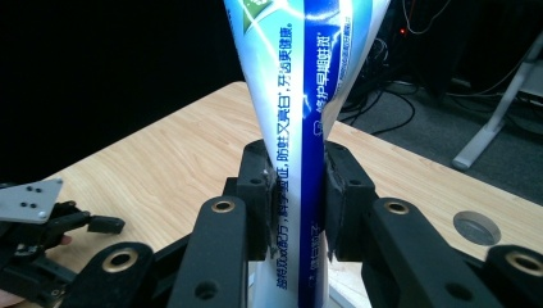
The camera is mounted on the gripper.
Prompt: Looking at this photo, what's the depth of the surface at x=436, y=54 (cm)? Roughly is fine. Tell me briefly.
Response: About 144 centimetres.

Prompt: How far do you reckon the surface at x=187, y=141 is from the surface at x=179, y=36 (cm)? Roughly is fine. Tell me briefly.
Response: ~50 centimetres

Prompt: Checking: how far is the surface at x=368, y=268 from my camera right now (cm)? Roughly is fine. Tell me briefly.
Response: Estimated at 8 centimetres.

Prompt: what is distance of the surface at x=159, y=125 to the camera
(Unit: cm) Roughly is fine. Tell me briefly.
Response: I'd estimate 56 centimetres.

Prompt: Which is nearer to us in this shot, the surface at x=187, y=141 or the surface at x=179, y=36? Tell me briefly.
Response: The surface at x=187, y=141 is nearer the lens.

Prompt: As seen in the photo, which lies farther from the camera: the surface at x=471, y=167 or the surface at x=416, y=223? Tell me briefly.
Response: The surface at x=471, y=167 is further.

